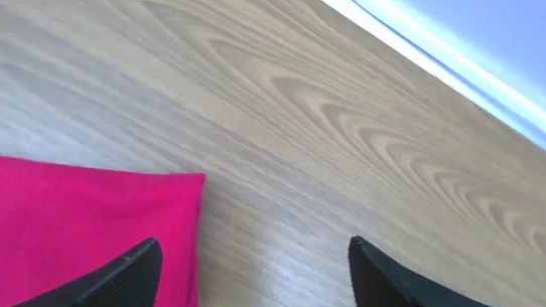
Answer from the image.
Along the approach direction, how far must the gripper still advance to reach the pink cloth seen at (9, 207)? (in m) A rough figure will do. ~0.05 m.
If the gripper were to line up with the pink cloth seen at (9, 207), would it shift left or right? Left.
